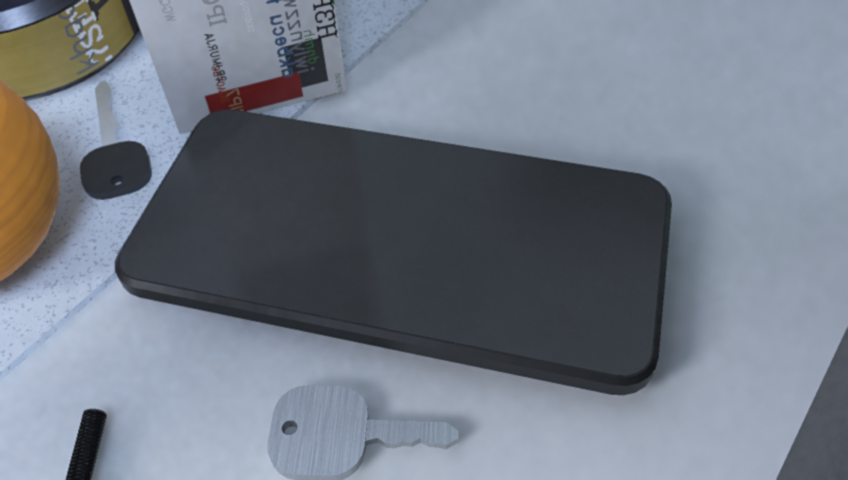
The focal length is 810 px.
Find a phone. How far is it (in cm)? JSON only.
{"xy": [412, 248], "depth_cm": 22.4}
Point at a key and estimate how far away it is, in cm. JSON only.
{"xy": [338, 433], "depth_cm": 19.9}
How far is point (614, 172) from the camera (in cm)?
24.0
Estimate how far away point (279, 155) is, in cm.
24.9
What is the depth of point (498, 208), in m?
0.232
